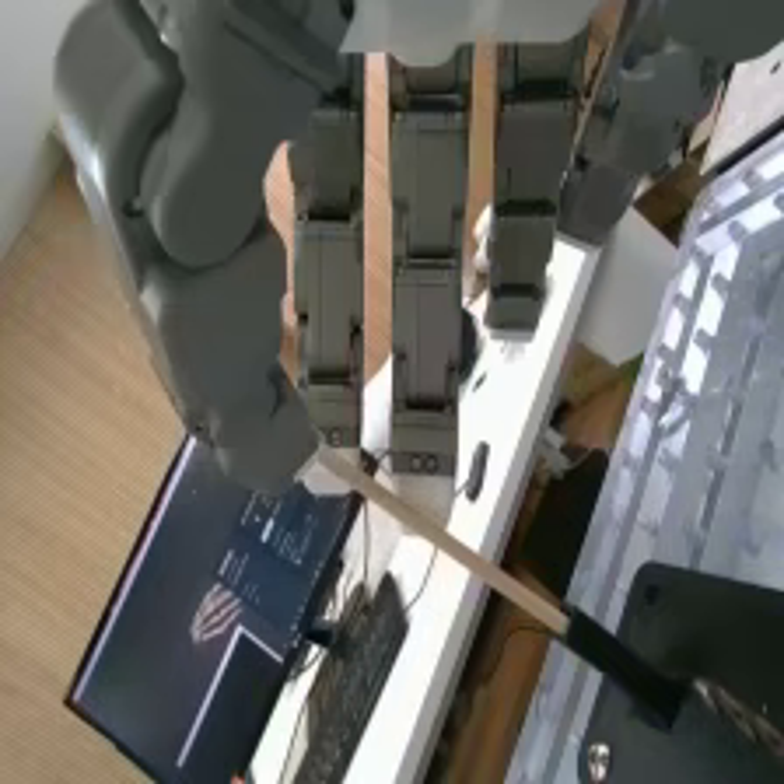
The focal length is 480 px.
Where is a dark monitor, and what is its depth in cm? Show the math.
Location: (222, 589)
Opposite edges: (125, 576), (297, 656)
Size in the image = √((297 - 125)² + (656 - 576)²) = 190 px
Real size ≈ 32.4 cm
Depth = focal length × real size / size in the image = 480 × 32.4 / 190 = 81.9 cm
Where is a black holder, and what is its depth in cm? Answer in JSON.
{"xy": [687, 628], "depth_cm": 16.2}
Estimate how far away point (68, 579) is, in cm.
233.3
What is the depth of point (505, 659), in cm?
182.8
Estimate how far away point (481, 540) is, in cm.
54.2
